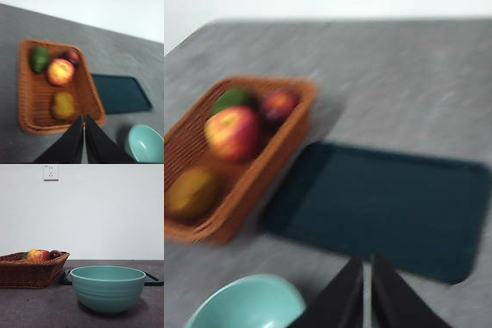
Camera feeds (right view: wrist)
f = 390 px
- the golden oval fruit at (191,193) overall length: 7.5cm.
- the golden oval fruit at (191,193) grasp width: 5.3cm.
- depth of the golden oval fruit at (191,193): 48.8cm.
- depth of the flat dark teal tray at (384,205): 46.9cm.
